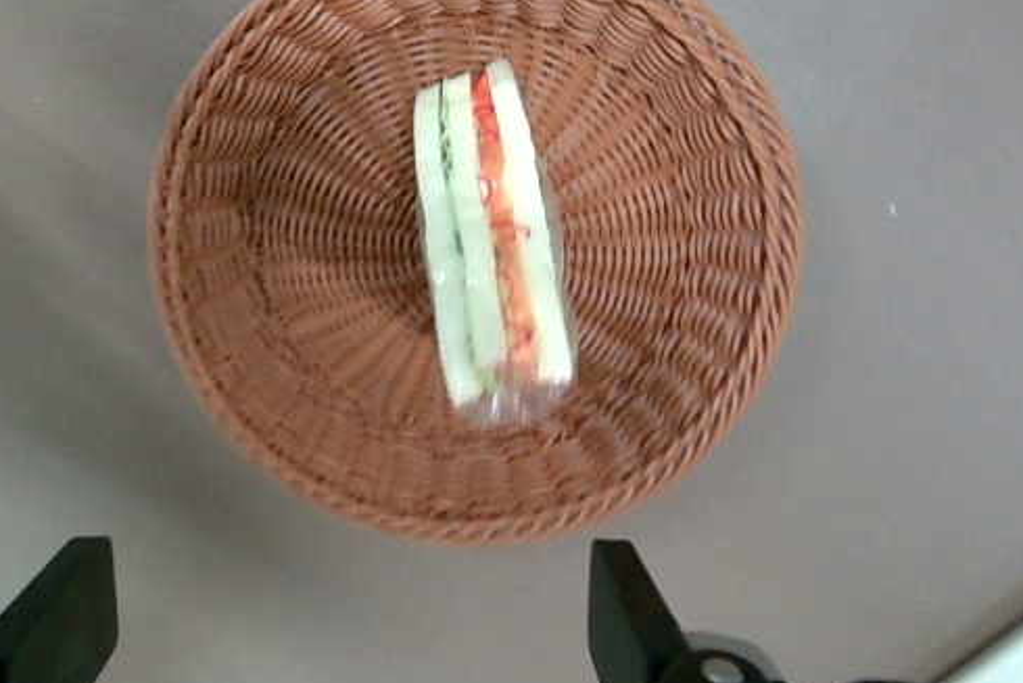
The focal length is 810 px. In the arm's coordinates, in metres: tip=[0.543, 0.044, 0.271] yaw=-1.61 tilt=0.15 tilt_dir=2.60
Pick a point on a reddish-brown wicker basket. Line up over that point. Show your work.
Reddish-brown wicker basket: at (291, 278)
Spot straight below the gripper: (427, 249)
Gap right in the picture ~ -0.071 m
Gap up in the picture ~ -0.019 m
Picture right, in the arm's axes = (cos(yaw), sin(yaw)) = (cos(-1.61), sin(-1.61)) = (-0.039, -0.999)
Picture up, in the arm's axes = (-sin(yaw), cos(yaw)) = (0.999, -0.039)
Move = gap right * picture right + gap up * picture up = -0.071 * (-0.039, -0.999) + (-0.019) * (0.999, -0.039) = (-0.016, 0.072) m
New position = tip + move = (0.543, 0.044) + (-0.016, 0.072) = (0.527, 0.116) m
Length of the move = sqrt((-0.016)**2 + 0.072**2) = 0.074 m
Lined up before moving (within 0.02 m)? 0.074 >= 0.02, so no
